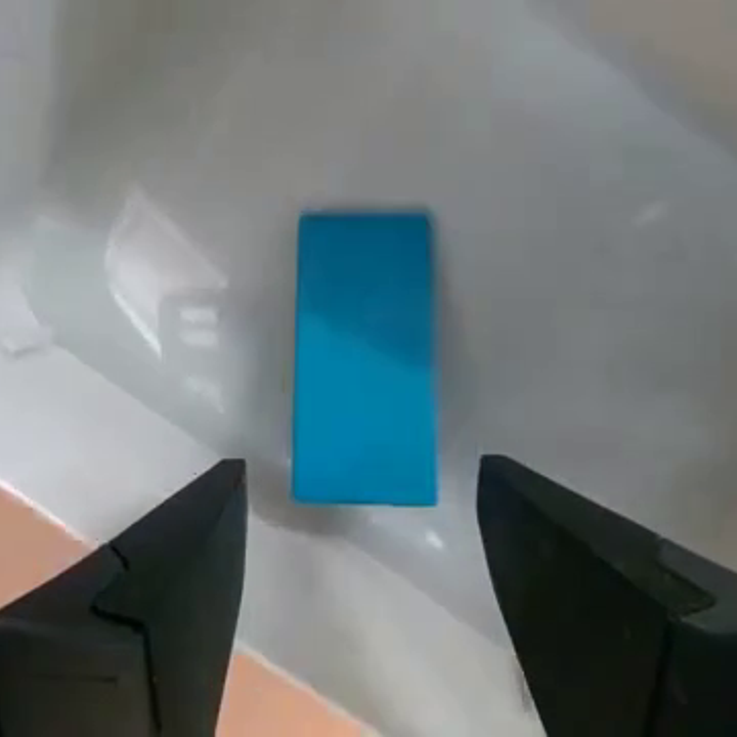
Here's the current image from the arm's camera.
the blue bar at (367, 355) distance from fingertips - 3.5 centimeters.
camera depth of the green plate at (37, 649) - Not in this picture.
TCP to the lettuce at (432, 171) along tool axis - Lettuce not visible.
